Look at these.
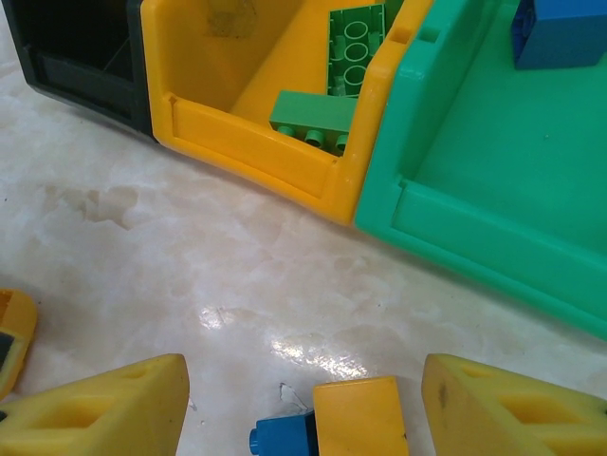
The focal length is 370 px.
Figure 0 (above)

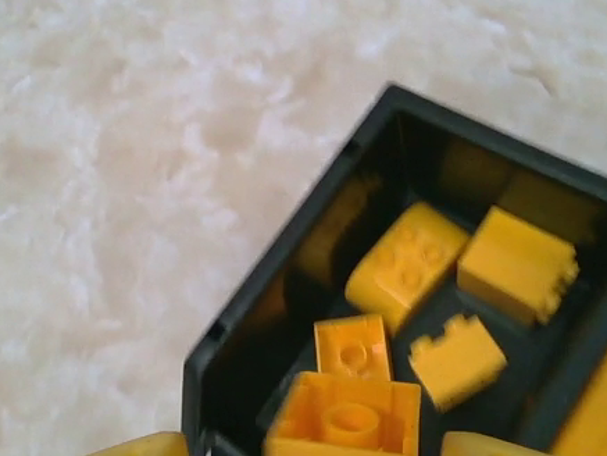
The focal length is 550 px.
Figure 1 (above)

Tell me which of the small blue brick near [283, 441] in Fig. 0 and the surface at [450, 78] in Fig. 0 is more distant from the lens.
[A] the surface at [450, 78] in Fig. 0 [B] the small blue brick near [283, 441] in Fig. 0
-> [A]
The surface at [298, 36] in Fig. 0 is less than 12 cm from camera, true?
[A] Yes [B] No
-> [B]
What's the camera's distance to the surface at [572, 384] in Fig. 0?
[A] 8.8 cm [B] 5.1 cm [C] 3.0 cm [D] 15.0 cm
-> [D]
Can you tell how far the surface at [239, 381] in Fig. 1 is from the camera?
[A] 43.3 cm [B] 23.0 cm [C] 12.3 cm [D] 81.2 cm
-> [B]
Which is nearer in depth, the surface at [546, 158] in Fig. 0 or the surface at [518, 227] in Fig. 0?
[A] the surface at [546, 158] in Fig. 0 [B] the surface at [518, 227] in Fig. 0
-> [B]
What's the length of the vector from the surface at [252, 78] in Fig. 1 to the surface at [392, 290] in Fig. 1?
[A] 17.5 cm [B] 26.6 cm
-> [A]
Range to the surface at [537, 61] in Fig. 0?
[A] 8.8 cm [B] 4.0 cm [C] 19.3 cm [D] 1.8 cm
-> [C]
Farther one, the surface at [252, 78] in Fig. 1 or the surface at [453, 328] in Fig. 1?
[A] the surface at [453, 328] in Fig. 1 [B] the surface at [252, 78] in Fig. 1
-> [B]
